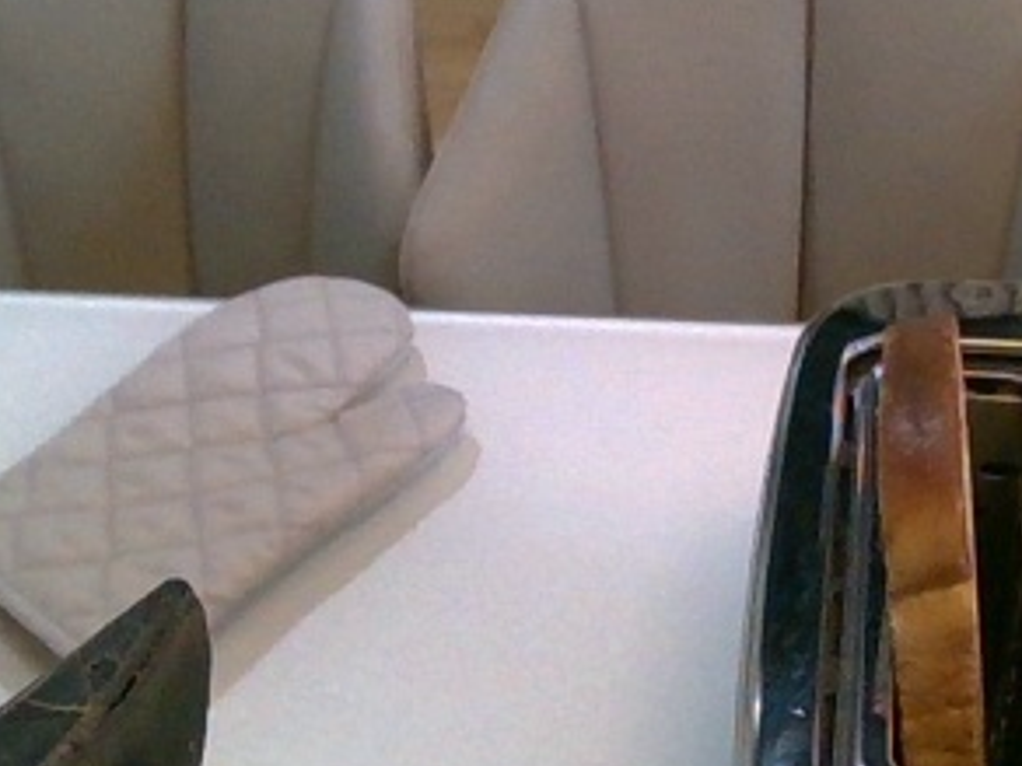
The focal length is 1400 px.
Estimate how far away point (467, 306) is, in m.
0.837
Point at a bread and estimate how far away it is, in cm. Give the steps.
Location: (925, 494)
Edge pixels: (882, 552), (973, 546)
Size in pixels = sqrt((973 - 882)^2 + (552 - 546)^2) = 91 px
Physical size: about 2.0 cm
Distance = focal length * physical size / size in pixels = 1400 * 2.0 / 91 = 30.8 cm
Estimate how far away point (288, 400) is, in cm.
66.7
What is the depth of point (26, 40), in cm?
98.4
